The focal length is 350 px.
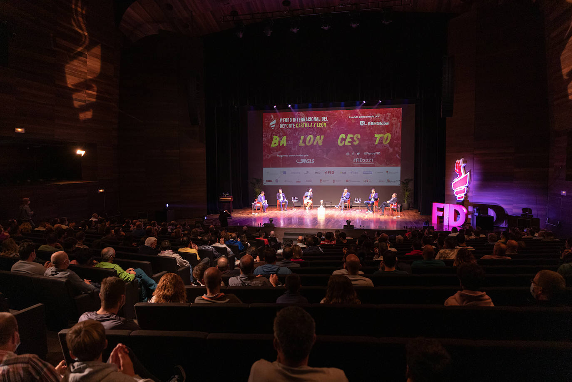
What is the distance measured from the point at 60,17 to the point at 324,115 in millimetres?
9986

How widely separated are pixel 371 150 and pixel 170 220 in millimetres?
8806

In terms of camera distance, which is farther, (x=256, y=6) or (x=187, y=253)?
(x=256, y=6)

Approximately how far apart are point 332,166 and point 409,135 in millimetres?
3532

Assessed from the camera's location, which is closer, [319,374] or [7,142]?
[319,374]

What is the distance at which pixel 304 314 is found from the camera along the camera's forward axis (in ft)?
4.67

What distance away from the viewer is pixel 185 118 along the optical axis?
46.0ft

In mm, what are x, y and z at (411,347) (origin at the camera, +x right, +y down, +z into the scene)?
(455, 566, 1263)

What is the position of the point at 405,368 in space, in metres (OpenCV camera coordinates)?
(0.59, 0.88, 1.73)

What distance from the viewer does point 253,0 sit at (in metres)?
11.9

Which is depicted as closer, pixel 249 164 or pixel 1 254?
pixel 1 254

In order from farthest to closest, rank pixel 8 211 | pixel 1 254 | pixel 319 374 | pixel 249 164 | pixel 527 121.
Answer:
pixel 249 164
pixel 527 121
pixel 8 211
pixel 1 254
pixel 319 374

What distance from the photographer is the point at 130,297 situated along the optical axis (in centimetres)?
382

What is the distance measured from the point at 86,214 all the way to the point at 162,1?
25.2ft

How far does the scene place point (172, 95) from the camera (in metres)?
13.8

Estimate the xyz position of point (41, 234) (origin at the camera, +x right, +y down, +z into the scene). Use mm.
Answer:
(-5012, 890, 7129)

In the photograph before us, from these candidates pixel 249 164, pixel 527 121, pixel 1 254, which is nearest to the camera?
pixel 1 254

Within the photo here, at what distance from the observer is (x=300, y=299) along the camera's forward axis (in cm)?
267

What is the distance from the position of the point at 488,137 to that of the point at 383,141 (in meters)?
4.06

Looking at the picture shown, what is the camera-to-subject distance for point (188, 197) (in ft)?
46.9

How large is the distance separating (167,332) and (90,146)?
12.2 meters

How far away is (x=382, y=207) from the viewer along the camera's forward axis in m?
14.0

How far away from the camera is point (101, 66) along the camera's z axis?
12.2 m
